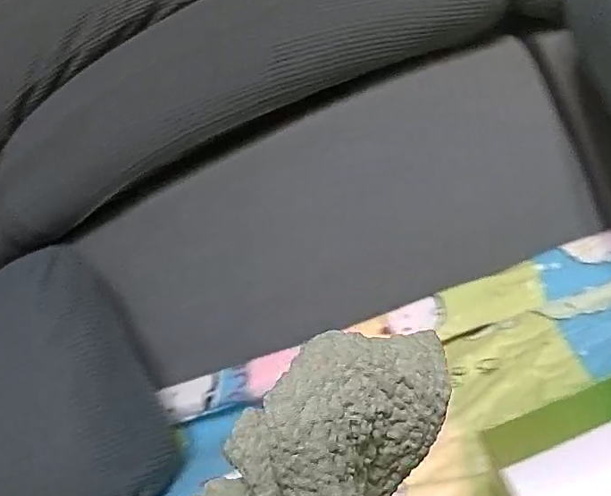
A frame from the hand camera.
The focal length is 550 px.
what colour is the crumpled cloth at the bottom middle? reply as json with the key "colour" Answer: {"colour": "greyish green"}
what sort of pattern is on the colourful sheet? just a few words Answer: coloured patches with cartoon pictures
Given 30cm, is the spot at [291, 86] nearer the camera than that? Answer: no
closer to camera: the cartoon-print sheet at [550, 318] or the sage-green towel at [336, 479]? Answer: the sage-green towel
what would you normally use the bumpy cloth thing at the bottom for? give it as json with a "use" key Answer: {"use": "wiping or drying things"}
So how far away from us is the spot at [229, 96] in this picture? Answer: ~62.8cm
what depth is the spot at [242, 385] at Answer: ~65.5cm
